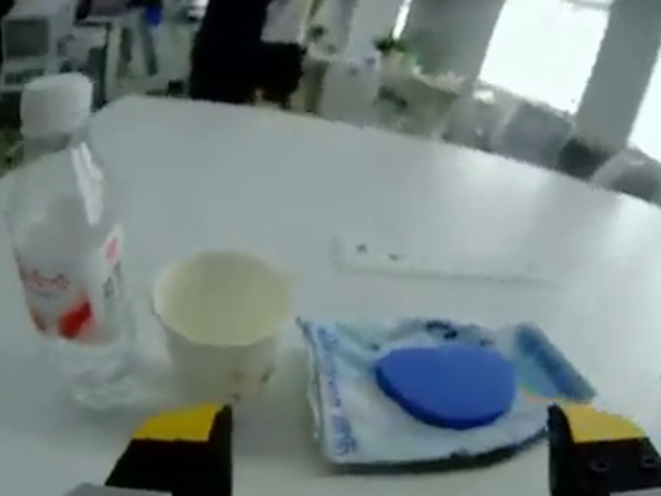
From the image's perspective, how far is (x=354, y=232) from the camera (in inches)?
16.88

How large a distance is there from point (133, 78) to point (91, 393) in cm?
336.9

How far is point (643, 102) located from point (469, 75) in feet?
8.175

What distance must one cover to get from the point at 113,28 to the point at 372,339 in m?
3.451

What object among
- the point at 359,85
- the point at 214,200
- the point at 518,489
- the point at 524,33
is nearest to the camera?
the point at 518,489

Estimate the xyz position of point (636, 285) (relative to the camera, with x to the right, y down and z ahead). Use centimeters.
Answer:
(48.8, 6.2, 47.3)

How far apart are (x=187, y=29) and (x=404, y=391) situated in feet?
10.955

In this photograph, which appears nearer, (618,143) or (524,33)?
(618,143)

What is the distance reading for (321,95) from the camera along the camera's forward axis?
2800mm

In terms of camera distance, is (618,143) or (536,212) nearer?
(536,212)

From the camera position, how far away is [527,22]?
308.5 cm

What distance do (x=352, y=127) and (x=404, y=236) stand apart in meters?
0.496

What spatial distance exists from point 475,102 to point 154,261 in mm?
3105

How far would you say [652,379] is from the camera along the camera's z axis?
28.3 centimetres

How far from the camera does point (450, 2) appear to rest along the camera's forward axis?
4.446 metres

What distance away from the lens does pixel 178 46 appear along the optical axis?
2635 mm

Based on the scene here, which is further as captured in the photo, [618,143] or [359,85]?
[359,85]

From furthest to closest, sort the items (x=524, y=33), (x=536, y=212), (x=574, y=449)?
(x=524, y=33), (x=536, y=212), (x=574, y=449)

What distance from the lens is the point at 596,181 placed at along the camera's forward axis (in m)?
1.105

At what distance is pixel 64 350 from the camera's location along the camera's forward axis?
162 millimetres

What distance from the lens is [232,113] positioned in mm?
781

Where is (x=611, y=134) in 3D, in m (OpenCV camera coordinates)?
(2.019, -0.847, 2.172)

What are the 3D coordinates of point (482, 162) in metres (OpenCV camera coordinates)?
(0.368, -0.213, 0.872)
